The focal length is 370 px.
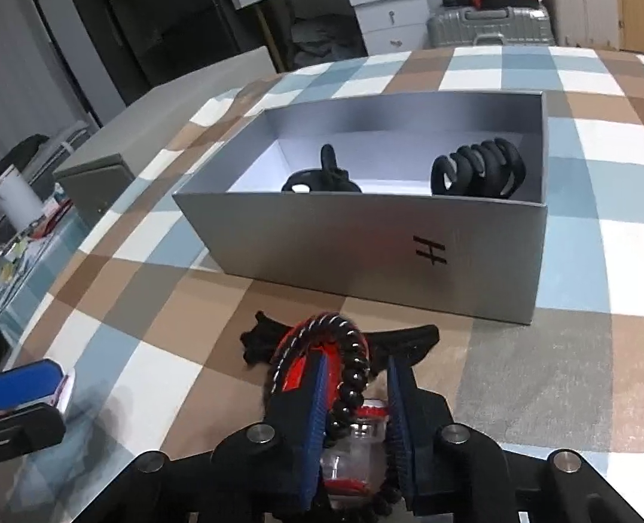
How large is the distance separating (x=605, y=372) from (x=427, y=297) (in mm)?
84

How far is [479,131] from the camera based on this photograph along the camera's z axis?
180mm

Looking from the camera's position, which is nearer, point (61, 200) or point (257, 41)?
point (61, 200)

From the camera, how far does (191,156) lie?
421 millimetres

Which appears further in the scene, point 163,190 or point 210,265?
point 163,190

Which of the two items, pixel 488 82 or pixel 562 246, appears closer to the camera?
pixel 562 246

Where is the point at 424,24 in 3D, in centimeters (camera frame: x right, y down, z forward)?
(42.3, -105.0, 133.8)

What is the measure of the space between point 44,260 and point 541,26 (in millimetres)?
1658

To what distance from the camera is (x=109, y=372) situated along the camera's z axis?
8.17 inches

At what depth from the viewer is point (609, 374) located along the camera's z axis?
4.23 inches

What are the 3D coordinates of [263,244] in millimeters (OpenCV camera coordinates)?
(-30, -9, 184)

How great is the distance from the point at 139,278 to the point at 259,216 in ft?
0.527

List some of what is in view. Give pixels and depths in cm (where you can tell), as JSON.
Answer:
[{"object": "red badge", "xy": [299, 363]}, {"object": "black twisted hair tie", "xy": [355, 378]}, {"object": "open grey box", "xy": [367, 258], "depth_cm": 15.3}]

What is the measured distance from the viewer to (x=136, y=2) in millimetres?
1674

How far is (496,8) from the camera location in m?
0.976

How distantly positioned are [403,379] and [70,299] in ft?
1.094

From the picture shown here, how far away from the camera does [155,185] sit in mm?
401

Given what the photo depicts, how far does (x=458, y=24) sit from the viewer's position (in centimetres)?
107.6
